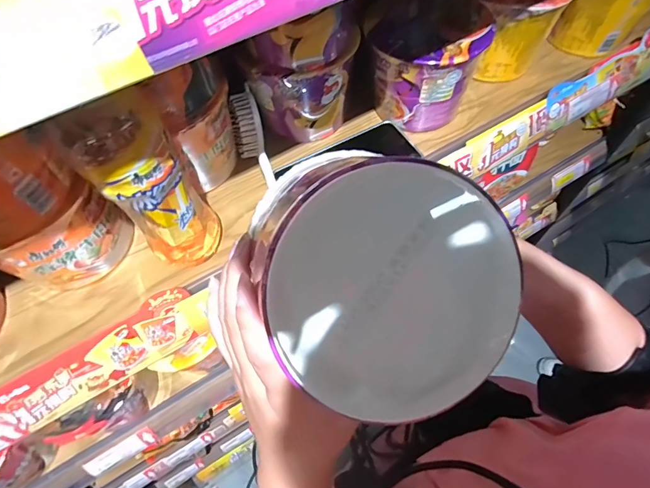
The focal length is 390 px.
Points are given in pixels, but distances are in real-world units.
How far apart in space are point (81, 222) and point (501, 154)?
1.483ft

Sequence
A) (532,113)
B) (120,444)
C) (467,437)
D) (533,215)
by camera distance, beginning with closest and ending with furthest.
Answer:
(467,437) → (532,113) → (120,444) → (533,215)

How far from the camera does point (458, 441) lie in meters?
0.35

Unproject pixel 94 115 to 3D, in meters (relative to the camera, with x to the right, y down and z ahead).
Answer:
(-0.168, -0.094, 0.289)

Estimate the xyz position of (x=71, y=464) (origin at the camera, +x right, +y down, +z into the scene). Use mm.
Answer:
(-360, 314, 572)

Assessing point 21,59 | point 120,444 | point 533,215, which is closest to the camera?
point 21,59

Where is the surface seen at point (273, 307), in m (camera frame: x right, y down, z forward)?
(-0.019, 0.024, 0.150)

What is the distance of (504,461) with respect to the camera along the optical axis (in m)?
0.27

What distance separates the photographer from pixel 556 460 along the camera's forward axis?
0.767 feet

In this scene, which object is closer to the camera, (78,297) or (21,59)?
(21,59)

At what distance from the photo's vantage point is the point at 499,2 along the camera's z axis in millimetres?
408

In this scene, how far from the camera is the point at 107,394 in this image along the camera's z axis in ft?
1.57

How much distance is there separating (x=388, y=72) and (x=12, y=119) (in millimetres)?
335

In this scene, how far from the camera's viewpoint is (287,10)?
184 millimetres

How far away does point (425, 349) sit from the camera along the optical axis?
167 millimetres

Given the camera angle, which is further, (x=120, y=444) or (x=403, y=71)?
(x=120, y=444)

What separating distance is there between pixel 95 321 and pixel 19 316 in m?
0.08

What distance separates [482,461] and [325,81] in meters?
0.36

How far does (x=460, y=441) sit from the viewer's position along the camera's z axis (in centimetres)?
35.0

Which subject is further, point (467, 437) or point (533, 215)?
point (533, 215)

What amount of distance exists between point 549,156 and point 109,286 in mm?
794

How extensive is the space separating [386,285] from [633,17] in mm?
534

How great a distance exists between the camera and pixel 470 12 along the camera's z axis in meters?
0.40
